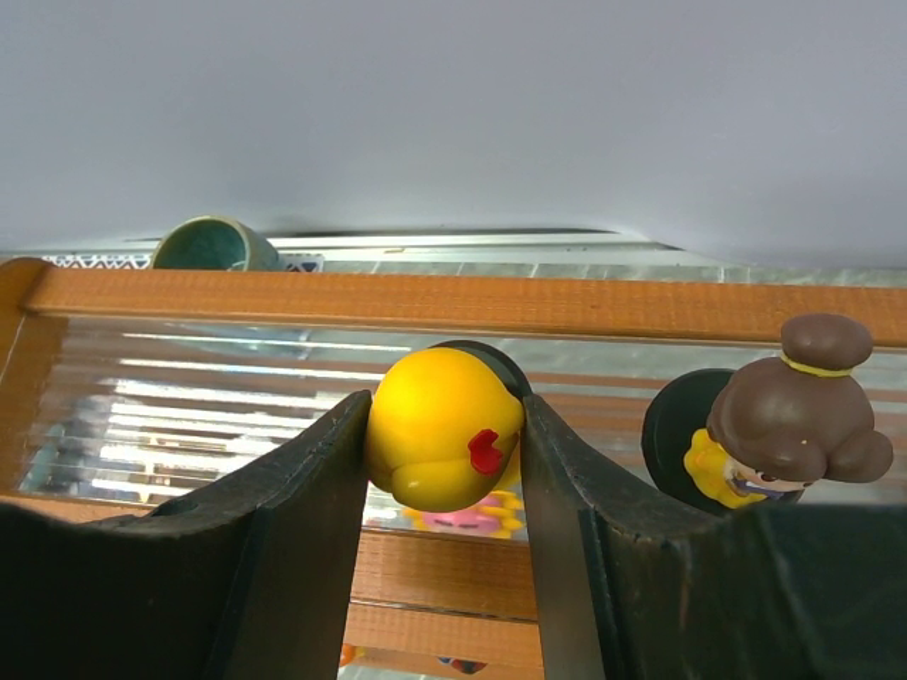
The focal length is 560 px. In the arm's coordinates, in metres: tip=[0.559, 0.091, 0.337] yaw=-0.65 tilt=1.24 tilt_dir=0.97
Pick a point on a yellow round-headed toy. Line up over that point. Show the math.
Yellow round-headed toy: at (438, 429)
Spot straight below the gripper: (444, 406)
Gap right in the picture ~ 0.002 m
Gap up in the picture ~ -0.011 m
Picture right, in the arm's axes = (cos(yaw), sin(yaw)) = (cos(-0.65), sin(-0.65)) = (0.796, -0.605)
Picture up, in the arm's axes = (-sin(yaw), cos(yaw)) = (0.605, 0.796)
Move = gap right * picture right + gap up * picture up = 0.002 * (0.796, -0.605) + (-0.011) * (0.605, 0.796) = (-0.005, -0.010) m
Target = tip + move = (0.559, 0.091) + (-0.005, -0.010) = (0.554, 0.081) m
Length of the move = sqrt((-0.005)**2 + (-0.010)**2) = 0.011 m
Lined up to begin with (within 0.02 m)? 0.011 < 0.02, so yes
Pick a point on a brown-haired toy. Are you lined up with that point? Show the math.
Brown-haired toy: at (787, 405)
Spot straight below the gripper: (444, 406)
Gap right in the picture ~ 0.076 m
Gap up in the picture ~ -0.008 m
Picture right, in the arm's axes = (cos(yaw), sin(yaw)) = (cos(-0.65), sin(-0.65)) = (0.796, -0.605)
Picture up, in the arm's axes = (-sin(yaw), cos(yaw)) = (0.605, 0.796)
Move = gap right * picture right + gap up * picture up = 0.076 * (0.796, -0.605) + (-0.008) * (0.605, 0.796) = (0.056, -0.052) m
Target = tip + move = (0.559, 0.091) + (0.056, -0.052) = (0.615, 0.039) m
Length of the move = sqrt(0.056**2 + (-0.052)**2) = 0.076 m
Lined up (within 0.02 m)? 0.076 >= 0.02, so no
